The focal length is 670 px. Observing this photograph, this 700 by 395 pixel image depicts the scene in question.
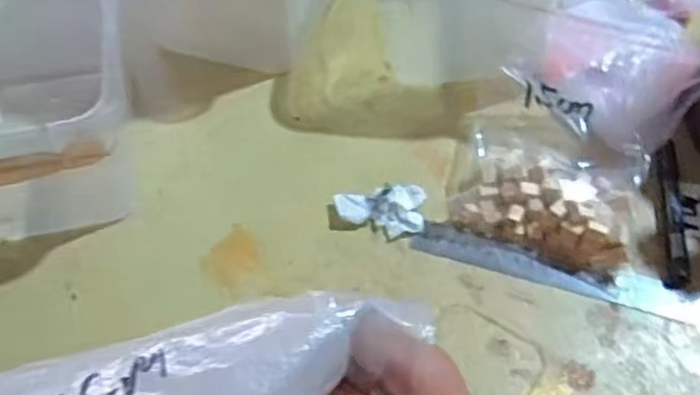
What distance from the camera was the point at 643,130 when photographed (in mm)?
540

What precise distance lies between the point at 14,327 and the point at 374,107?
339 mm

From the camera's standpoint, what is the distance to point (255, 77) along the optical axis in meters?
0.623

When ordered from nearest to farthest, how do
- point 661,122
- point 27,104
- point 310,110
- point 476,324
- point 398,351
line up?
1. point 398,351
2. point 476,324
3. point 661,122
4. point 310,110
5. point 27,104

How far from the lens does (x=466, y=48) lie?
624 mm

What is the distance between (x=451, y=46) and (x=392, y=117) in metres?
0.099

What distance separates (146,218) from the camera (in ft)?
1.727

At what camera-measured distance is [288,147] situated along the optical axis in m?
0.573

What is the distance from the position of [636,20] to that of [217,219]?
41.9 cm

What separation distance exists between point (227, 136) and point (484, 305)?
10.31 inches

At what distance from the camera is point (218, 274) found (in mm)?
495

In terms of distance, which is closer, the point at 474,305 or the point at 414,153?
the point at 474,305

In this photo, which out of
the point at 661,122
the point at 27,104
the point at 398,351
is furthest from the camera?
the point at 27,104

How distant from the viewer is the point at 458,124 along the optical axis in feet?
1.902

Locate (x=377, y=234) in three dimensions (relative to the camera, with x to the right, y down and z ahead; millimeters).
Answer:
(21, 29, 515)

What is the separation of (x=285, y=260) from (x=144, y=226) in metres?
0.115

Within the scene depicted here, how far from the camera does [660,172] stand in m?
0.548

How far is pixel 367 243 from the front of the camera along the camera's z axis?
0.509 m

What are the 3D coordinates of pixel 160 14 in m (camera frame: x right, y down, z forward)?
(-0.175, -0.169, 0.613)

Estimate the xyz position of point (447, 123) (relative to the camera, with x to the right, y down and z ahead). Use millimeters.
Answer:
(86, -65, 583)

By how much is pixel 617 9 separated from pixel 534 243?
0.263m

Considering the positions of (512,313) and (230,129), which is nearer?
(512,313)
